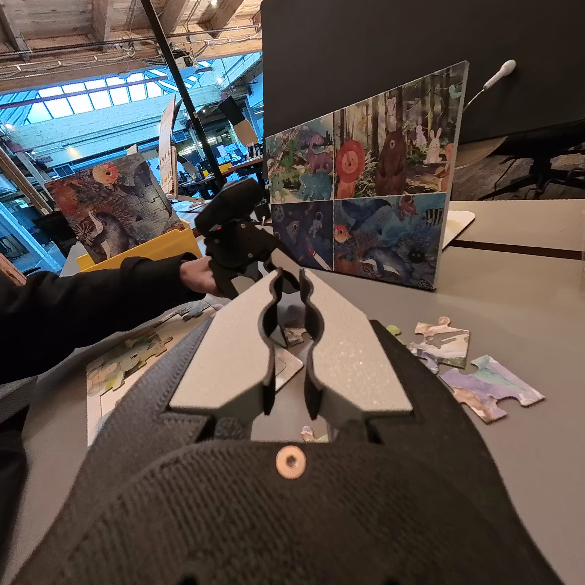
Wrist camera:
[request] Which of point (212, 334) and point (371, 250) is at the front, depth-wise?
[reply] Point (212, 334) is the nearer one.
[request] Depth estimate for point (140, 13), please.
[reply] 167.1 in from the camera.
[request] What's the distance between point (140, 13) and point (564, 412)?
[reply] Around 274.5 in.
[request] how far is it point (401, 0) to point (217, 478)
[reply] My estimate is 17.4 in.
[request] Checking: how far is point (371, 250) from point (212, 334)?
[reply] Estimated: 11.8 in.
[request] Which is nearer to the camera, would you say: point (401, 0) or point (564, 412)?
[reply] Going with point (564, 412).
